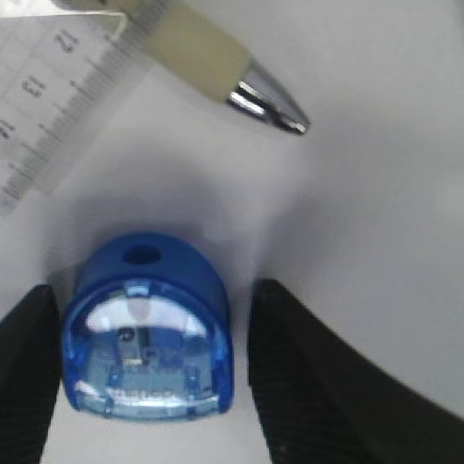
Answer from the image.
(1) Determine the displacement, expressed in the gripper frame, that brings the fingertips to the cream-barrelled silver-tipped pen at (224,67).
Solution: Right by 12 mm, then up by 55 mm, then back by 10 mm
